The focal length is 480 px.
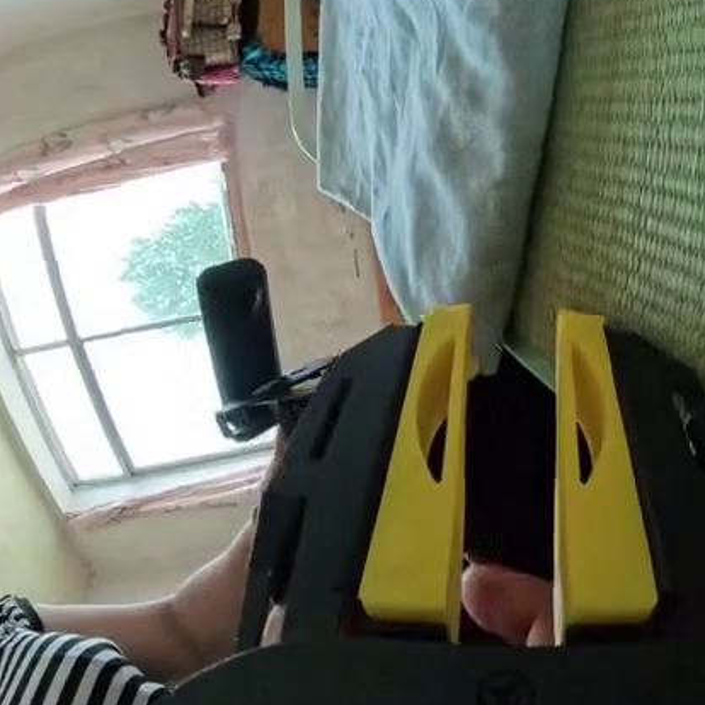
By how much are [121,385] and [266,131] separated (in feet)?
8.381

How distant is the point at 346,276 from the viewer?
3.915 meters

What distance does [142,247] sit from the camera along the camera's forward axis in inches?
148.03

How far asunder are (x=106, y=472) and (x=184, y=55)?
13.111 ft

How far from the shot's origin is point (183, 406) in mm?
4471

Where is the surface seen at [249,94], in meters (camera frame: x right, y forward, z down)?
(-0.849, 3.246, -1.821)

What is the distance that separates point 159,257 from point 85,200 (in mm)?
769

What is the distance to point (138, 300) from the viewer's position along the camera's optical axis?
396.5 centimetres

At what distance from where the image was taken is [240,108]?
3286 millimetres

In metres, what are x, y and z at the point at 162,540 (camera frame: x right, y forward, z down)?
(-1.955, 4.525, 1.802)

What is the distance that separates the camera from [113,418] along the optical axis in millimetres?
4448

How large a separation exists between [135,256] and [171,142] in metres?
0.967

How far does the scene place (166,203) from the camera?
361.8 centimetres

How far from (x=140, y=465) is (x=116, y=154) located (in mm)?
2895

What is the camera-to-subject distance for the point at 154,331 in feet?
13.498

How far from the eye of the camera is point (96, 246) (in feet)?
12.179

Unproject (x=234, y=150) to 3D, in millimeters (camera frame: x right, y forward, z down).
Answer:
(-942, 3413, -1446)
